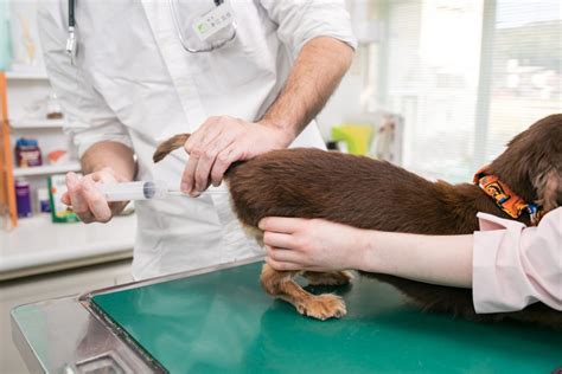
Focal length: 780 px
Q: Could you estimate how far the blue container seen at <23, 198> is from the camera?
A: about 175.0 cm
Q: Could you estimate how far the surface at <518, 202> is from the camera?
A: about 90.7 cm
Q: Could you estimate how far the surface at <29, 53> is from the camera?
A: about 176.4 cm
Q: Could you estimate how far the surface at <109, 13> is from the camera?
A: about 112.4 cm
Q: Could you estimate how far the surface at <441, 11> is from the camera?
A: about 195.5 cm
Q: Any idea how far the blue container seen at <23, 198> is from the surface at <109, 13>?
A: about 76.0 cm
